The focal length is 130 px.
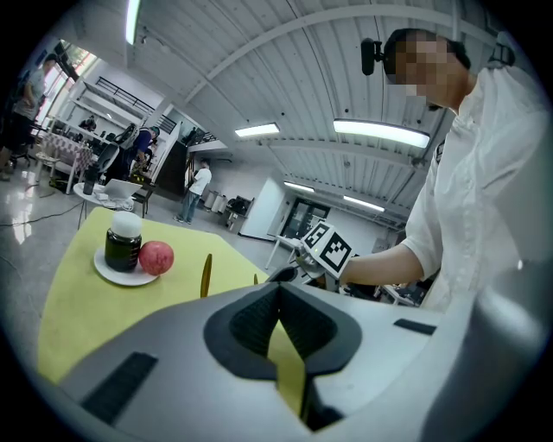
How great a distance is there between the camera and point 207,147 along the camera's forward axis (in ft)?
14.224

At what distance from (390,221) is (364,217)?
936mm

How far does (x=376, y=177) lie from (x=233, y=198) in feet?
13.462

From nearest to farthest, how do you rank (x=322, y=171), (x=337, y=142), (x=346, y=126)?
1. (x=346, y=126)
2. (x=337, y=142)
3. (x=322, y=171)

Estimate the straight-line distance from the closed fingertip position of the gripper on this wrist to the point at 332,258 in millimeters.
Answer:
122

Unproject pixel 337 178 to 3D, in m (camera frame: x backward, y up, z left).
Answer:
(-3.307, 1.136, -1.662)

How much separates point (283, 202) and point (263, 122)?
285.6cm

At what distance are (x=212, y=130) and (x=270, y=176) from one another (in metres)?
2.222

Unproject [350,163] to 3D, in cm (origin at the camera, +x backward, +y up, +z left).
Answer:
(-249.6, 122.0, -159.9)

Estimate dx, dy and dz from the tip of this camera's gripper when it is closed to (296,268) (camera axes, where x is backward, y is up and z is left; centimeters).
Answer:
(-13.8, -4.4, -3.2)

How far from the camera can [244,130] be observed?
92.65 inches

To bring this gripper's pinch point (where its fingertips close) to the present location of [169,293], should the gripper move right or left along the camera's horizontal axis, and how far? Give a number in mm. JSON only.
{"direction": "left", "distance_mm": 219}

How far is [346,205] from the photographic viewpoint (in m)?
4.042

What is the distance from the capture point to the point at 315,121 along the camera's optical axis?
188.8cm

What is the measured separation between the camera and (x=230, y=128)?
3.015m

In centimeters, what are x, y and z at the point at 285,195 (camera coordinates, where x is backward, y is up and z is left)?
(-480.1, 89.9, -33.0)

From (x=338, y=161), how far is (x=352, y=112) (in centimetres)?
132.3

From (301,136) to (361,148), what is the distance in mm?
1236

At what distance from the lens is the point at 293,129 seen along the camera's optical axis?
231.7 cm

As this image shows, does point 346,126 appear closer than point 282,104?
Yes

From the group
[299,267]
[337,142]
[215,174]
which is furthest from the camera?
[215,174]

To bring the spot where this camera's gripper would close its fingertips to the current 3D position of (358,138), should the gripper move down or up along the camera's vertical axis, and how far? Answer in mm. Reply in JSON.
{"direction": "up", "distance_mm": 1419}

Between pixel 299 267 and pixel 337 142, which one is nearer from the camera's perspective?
pixel 299 267

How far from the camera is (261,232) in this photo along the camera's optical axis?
459.5 cm

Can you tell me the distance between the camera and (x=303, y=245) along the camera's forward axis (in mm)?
255

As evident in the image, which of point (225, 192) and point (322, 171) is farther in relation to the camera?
point (225, 192)

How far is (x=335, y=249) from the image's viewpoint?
202mm
